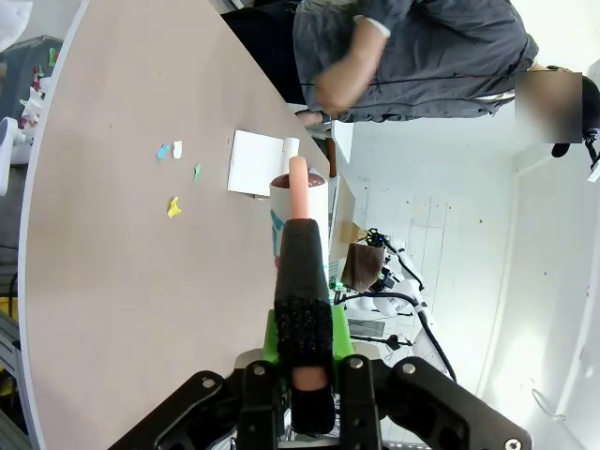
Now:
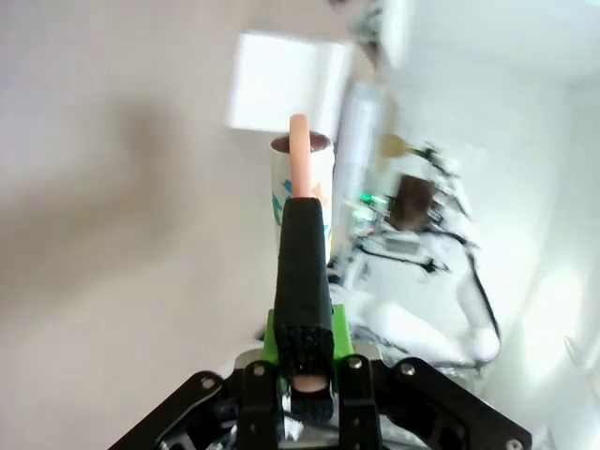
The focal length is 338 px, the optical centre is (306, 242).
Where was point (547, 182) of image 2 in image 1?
[499, 253]
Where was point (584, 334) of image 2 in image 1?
[550, 382]
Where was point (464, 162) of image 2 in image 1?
[419, 245]
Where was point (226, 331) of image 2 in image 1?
[217, 346]
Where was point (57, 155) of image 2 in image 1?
[146, 181]
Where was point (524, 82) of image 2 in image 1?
[471, 163]
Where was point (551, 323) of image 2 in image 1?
[518, 382]
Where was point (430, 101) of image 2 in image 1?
[384, 191]
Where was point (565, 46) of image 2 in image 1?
[507, 122]
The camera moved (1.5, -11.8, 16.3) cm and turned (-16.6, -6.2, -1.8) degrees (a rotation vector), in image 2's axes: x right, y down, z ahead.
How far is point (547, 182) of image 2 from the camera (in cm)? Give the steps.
In image 1: (499, 253)
Lens distortion: too large to triangulate
Depth by eye ≈ 315.5 cm
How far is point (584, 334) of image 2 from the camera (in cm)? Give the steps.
In image 1: (550, 382)
Lens distortion: too large to triangulate
Depth by eye ≈ 190.5 cm
